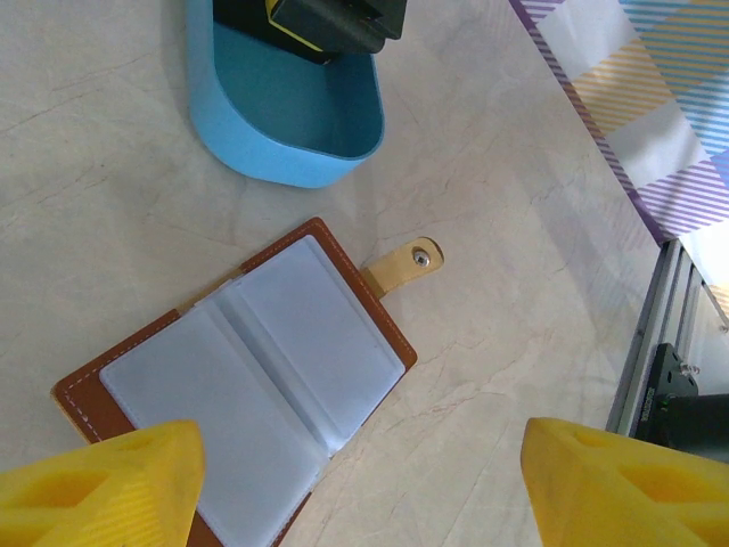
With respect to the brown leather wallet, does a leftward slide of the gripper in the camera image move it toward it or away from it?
toward it

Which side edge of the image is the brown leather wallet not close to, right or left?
right

